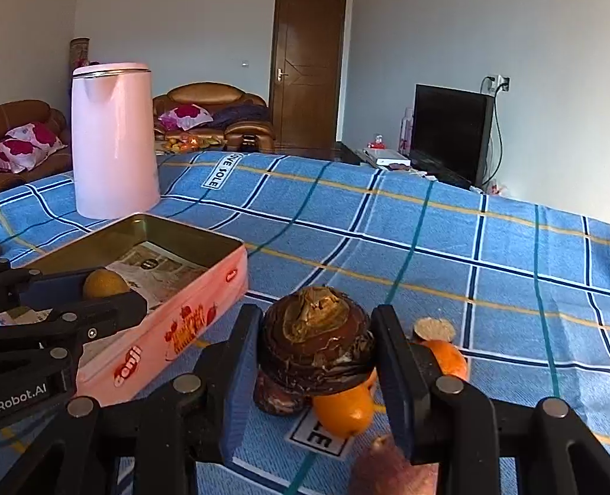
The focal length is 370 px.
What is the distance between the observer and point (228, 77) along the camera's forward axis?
3.92m

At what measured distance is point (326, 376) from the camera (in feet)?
0.33

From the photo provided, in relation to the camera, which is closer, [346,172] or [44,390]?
[44,390]

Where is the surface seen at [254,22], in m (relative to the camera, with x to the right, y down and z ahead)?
(-0.617, -2.646, 3.690)

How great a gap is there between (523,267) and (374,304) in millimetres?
204

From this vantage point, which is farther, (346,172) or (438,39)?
(438,39)

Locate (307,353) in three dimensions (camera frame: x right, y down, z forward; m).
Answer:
(0.001, 0.031, 0.103)

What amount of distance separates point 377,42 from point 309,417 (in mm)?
3653

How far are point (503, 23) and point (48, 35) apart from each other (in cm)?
434.8

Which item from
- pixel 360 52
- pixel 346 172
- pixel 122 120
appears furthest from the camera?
pixel 360 52

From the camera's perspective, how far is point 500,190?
1.51 metres

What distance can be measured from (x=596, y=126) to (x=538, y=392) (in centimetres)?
128.0

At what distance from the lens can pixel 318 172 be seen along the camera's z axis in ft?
1.71

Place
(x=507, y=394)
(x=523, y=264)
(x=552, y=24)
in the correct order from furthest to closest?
(x=552, y=24), (x=523, y=264), (x=507, y=394)

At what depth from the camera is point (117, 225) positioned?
34.6 cm

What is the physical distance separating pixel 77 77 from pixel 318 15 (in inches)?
170.42

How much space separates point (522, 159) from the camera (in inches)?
55.66

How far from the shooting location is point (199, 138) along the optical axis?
2938mm

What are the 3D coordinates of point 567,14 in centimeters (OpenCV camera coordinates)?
(106.0, -91.8, 94.8)

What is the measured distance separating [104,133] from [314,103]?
425.7cm

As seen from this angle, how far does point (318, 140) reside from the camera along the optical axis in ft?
14.88

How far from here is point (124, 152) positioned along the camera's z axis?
1.457 feet

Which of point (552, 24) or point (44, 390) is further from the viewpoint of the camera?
point (552, 24)
